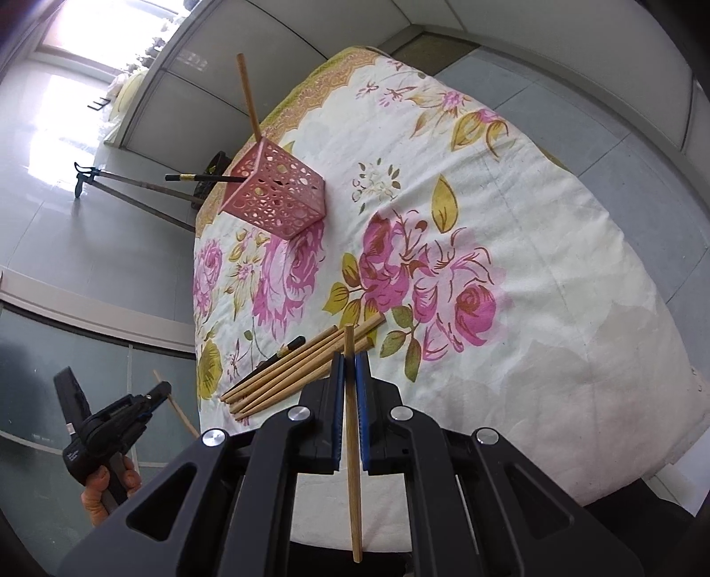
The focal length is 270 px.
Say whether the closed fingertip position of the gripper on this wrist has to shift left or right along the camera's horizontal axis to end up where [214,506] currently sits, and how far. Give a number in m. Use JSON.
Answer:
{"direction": "left", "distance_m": 0.031}

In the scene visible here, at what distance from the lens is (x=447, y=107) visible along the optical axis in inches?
8.73

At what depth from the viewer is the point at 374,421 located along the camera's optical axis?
71 mm

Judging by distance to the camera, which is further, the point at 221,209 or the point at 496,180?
the point at 221,209

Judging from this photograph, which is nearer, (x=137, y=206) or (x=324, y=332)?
(x=324, y=332)

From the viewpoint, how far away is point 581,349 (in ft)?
0.369

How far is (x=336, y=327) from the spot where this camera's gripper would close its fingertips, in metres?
0.115

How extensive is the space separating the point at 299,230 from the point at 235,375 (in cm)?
21.0

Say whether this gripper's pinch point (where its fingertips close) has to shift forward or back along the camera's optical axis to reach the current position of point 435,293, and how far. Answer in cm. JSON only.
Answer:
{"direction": "forward", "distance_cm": 6.1}

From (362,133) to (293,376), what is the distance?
0.958 ft

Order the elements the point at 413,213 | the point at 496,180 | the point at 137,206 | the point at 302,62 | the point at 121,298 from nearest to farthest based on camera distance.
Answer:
the point at 496,180, the point at 413,213, the point at 121,298, the point at 137,206, the point at 302,62

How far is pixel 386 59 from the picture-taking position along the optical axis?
12.50 inches

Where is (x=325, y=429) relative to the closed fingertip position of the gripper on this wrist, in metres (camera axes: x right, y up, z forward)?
(-0.008, -0.002, -0.058)

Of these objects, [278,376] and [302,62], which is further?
[302,62]

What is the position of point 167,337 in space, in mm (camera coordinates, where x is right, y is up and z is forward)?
(-416, -101, 517)

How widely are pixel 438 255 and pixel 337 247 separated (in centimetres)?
11.2

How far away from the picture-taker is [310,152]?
1.194 ft

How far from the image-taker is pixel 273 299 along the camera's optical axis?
12.75 inches

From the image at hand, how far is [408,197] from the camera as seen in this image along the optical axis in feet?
0.739

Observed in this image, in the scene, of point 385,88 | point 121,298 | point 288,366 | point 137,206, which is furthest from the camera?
point 137,206

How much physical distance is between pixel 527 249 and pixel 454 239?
0.056 m

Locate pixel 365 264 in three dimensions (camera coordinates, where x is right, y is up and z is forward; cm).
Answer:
(1.4, 2.5, 24.1)

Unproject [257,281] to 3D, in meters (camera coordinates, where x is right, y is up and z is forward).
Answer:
(-0.127, 0.017, 0.362)

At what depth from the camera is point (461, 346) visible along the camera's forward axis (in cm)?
16.8

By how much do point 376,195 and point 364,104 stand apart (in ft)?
0.589

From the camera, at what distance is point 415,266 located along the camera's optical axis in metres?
0.208

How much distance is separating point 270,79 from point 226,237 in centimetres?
82.2
